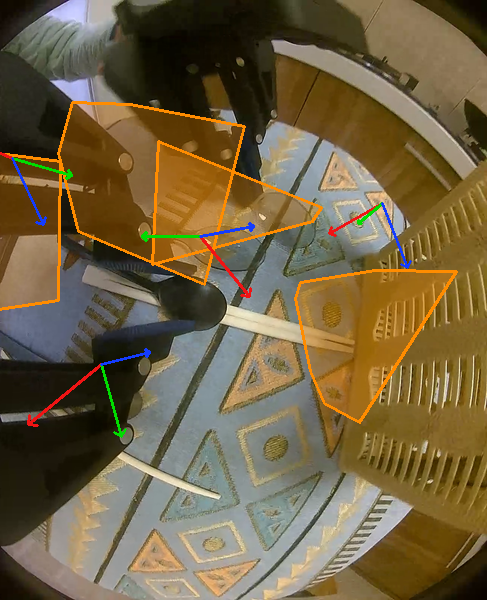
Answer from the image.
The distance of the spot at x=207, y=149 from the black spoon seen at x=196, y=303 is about 9.4 cm.
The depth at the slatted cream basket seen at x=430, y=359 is 8.6 cm.
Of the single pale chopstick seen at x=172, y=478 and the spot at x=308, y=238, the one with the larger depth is the spot at x=308, y=238.
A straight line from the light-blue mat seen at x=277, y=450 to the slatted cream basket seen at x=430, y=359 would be 10.9 cm long.
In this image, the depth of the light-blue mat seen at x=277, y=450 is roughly 12.8 cm.
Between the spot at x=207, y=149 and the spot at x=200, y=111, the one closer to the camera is the spot at x=200, y=111.
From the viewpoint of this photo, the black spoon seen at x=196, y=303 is 12.8 cm away.
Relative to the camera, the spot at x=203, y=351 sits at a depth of 14.0 cm.
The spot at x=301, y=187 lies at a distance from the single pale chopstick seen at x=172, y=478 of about 25.8 cm.
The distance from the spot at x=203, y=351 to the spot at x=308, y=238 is 11.8 cm.
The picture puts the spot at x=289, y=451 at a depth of 12.9 cm.
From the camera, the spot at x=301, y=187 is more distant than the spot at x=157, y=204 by 3.0 cm.
